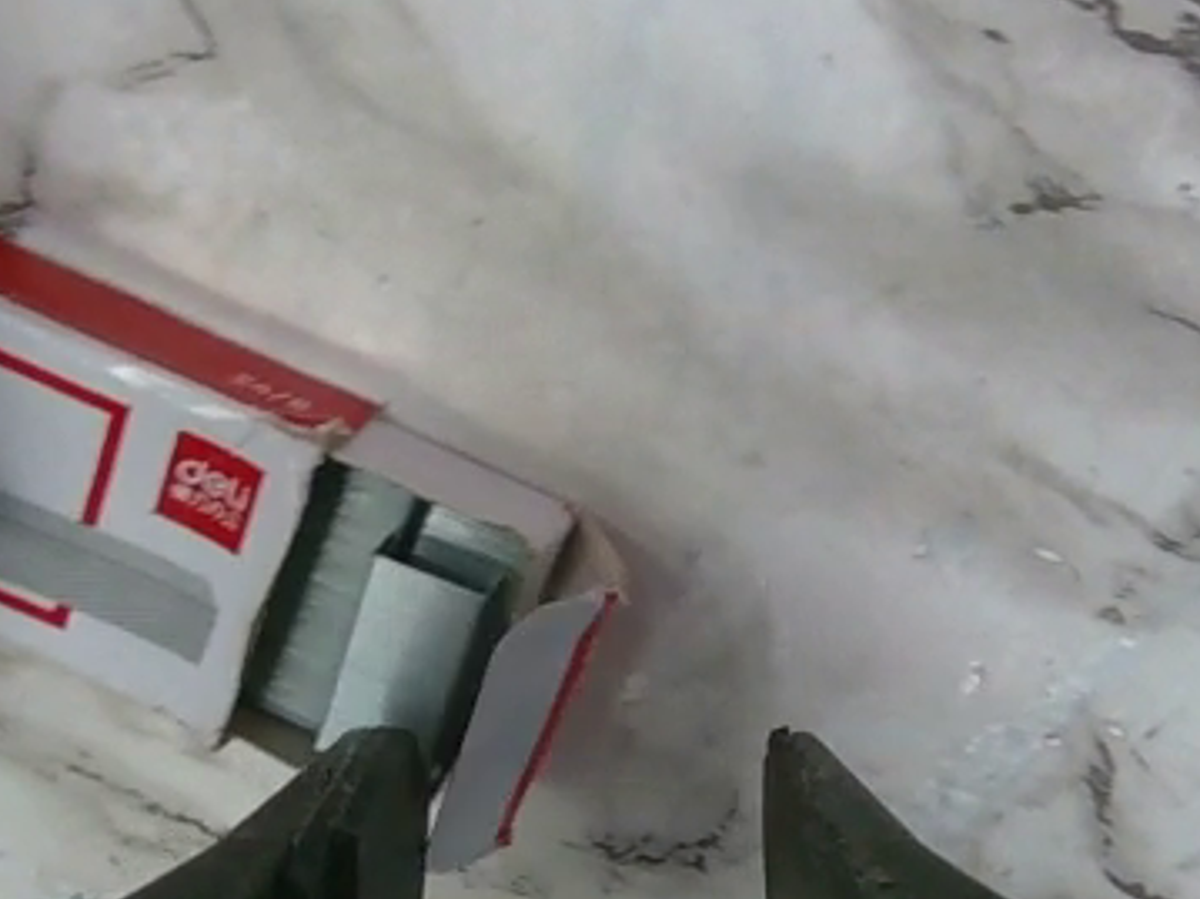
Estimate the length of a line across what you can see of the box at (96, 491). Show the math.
Actual size ≈ 4.2 cm
Endpoints: (21, 643), (197, 291)
Apparent size = √((197 − 21)² + (643 − 291)²) = 394 px
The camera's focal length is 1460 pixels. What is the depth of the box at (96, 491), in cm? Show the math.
Distance from the camera = focal length × actual size ÷ apparent size = 1460 × 4.2 ÷ 394 = 15.6 cm
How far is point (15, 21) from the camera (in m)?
0.144
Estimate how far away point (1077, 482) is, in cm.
14.9
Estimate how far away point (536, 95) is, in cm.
14.0
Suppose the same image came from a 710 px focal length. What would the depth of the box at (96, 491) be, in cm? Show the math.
Distance from the camera = focal length × actual size ÷ apparent size = 710 × 4.2 ÷ 394 = 7.6 cm
